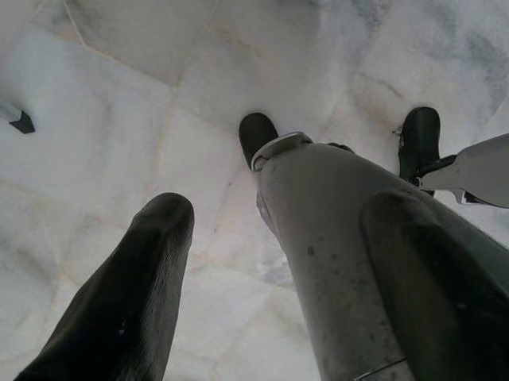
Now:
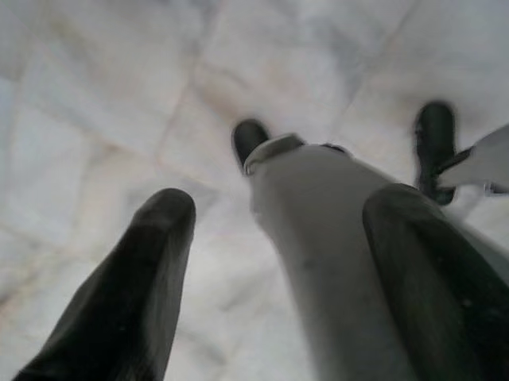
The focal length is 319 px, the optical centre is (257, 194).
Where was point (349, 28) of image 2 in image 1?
[501, 42]
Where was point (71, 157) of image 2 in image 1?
[220, 162]
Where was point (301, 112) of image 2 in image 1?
[446, 121]
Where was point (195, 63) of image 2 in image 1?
[353, 72]
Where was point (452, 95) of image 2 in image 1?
out of view
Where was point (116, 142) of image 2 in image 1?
hidden
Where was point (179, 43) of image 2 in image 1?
[341, 52]
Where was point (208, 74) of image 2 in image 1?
[365, 83]
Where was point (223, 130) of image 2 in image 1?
[372, 138]
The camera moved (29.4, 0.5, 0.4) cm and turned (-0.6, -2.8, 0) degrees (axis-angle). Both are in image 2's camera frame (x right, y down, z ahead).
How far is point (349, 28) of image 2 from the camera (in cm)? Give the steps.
Same point in image 1: (501, 42)
Lens distortion: small
Corrected for the turn = (501, 42) rotated by (0.6, 2.8, 0) degrees = (528, 32)
Parallax in x = 528 - 349 = 179 px
Pixels from centre = 528 - 257 = 271 px
Depth = (focal length * move right - pixels from centre * move ahead) / parallax = (319 * 29.4 - 271 * 0.4) / 179 = (9378.6 - 108.4) / 179 = 9270.2 / 179 = 51.8 cm
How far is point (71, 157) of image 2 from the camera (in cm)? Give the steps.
Same point in image 1: (220, 162)
Lens distortion: small
Corrected for the turn = (220, 162) rotated by (0.6, 2.8, 0) degrees = (236, 159)
Parallax in x = 236 - 71 = 165 px
Pixels from centre = 236 - 257 = -21 px
Depth = (focal length * move right - pixels from centre * move ahead) / parallax = (319 * 29.4 - (-21) * 0.4) / 165 = (9378.6 - (-8.4)) / 165 = 9387 / 165 = 56.9 cm
